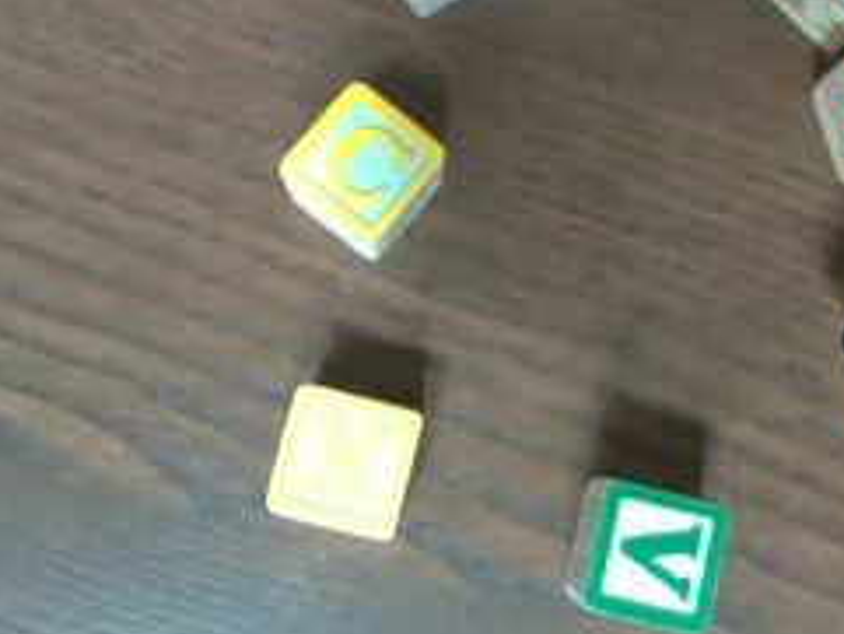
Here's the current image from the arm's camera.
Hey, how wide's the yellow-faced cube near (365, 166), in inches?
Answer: 1.3in, roughly.
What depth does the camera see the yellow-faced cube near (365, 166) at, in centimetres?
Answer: I'd estimate 27.4cm.
